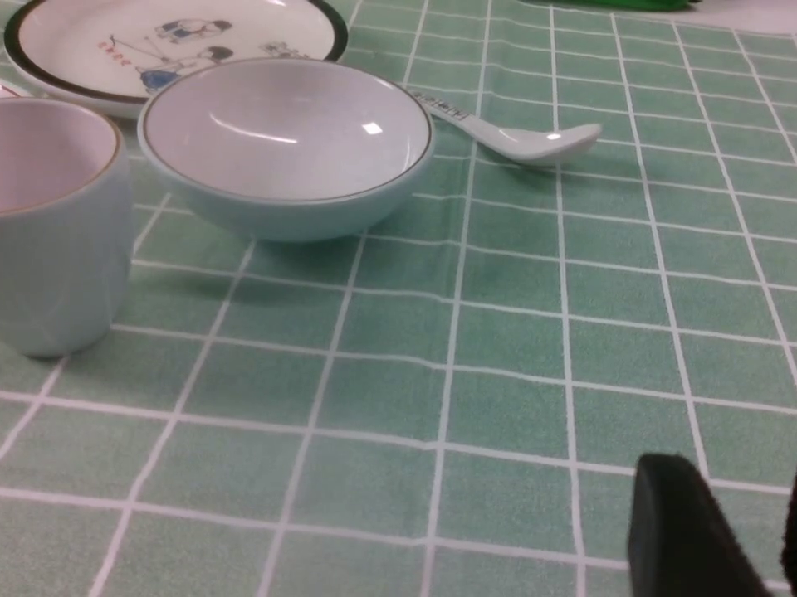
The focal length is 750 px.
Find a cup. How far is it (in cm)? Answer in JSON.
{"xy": [20, 215], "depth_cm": 22.9}
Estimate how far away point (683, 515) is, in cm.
9.2
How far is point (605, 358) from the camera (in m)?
0.32
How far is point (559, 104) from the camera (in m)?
0.48
